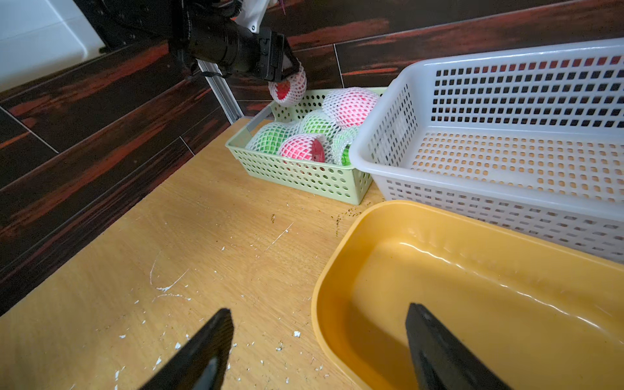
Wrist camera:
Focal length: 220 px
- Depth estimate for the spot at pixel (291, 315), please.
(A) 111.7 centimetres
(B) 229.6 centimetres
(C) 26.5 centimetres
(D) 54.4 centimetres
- C
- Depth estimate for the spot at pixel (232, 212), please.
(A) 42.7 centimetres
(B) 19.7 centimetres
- A
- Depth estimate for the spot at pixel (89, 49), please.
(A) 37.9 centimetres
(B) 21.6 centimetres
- B
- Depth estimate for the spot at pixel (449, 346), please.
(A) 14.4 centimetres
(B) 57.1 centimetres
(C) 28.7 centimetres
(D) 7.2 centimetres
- D
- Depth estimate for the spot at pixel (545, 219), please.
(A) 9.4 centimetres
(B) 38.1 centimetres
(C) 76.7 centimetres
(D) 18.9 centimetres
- D
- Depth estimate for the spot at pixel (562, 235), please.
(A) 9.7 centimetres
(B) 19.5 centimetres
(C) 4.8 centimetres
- B
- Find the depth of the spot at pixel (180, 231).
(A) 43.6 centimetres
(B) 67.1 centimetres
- A
